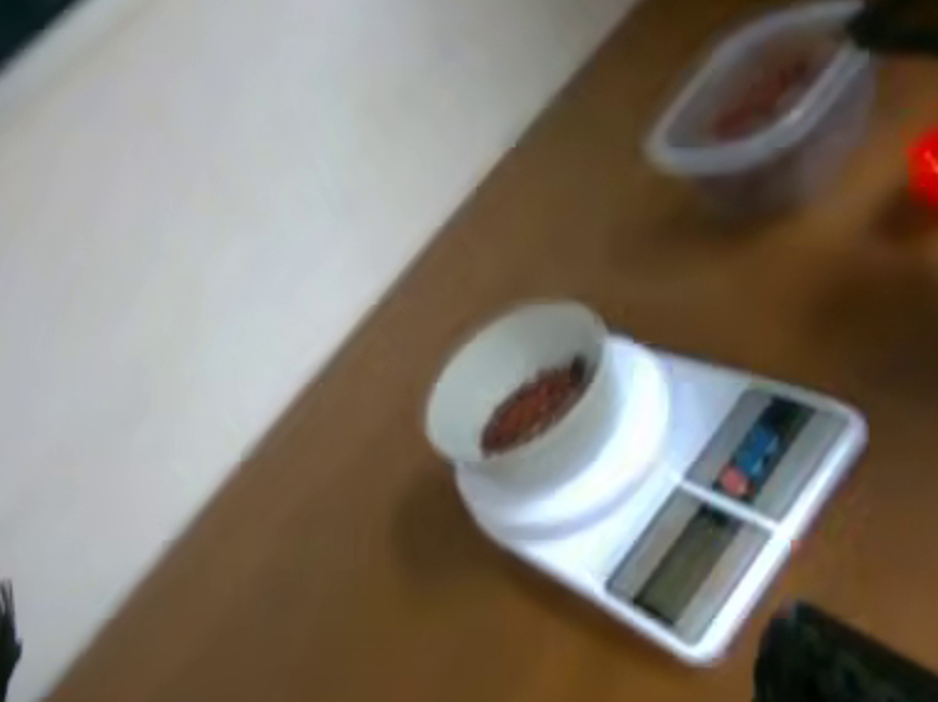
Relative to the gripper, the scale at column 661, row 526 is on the right.
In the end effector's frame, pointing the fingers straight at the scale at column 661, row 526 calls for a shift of 14 centimeters to the right and 19 centimeters down.
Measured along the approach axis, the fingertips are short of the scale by 26 centimeters.
